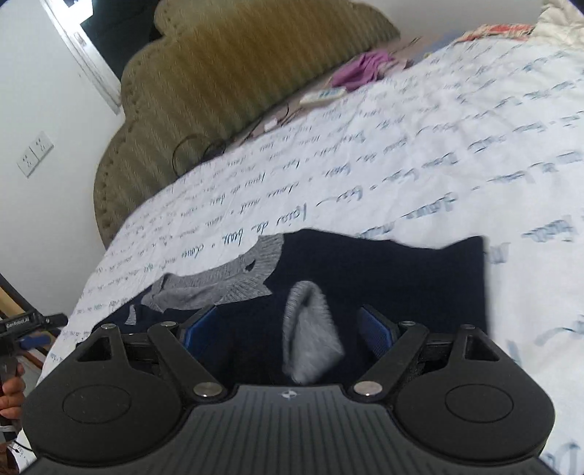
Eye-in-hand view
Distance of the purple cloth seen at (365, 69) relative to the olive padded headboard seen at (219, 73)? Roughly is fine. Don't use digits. fifty-nine centimetres
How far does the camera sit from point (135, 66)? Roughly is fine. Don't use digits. seventy-five centimetres
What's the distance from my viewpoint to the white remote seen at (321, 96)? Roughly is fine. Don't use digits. seventy-three centimetres
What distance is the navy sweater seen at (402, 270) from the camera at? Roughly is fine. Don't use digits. sixteen centimetres
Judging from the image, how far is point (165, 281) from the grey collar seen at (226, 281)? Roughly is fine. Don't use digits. thirteen centimetres
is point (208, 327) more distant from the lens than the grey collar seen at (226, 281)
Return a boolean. false
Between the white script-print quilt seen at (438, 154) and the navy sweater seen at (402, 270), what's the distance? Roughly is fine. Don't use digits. fifteen centimetres
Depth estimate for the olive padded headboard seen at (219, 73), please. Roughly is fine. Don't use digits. ninety-two centimetres
